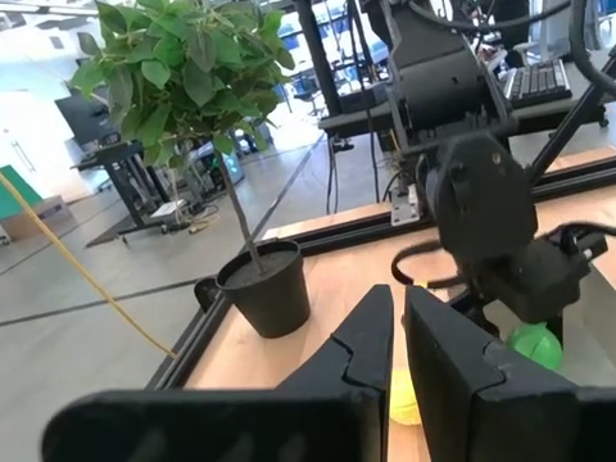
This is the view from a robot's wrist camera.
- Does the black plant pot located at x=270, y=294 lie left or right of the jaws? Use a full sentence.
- Relative to the end effector, the black plant pot located at x=270, y=294 falls on the left.
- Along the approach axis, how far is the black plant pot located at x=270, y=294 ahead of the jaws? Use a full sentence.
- Looking down the gripper's axis, the fingertips are behind the black plant pot located at x=270, y=294 by 36.7 cm.
